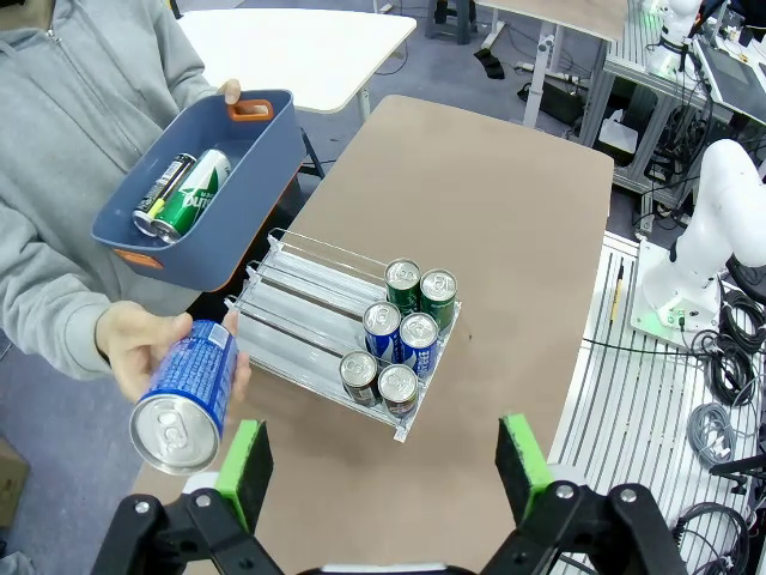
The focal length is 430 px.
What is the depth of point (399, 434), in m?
0.624
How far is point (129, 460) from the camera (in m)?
1.452
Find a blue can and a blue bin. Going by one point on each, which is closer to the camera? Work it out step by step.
Blue can: at (419, 330), depth ~ 56.5 cm
Blue bin: at (230, 212), depth ~ 49.2 cm
Depths: 49.2 < 56.5
Answer: blue bin
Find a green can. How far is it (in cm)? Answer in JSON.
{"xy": [184, 206], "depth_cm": 50.1}
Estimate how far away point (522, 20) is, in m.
2.951
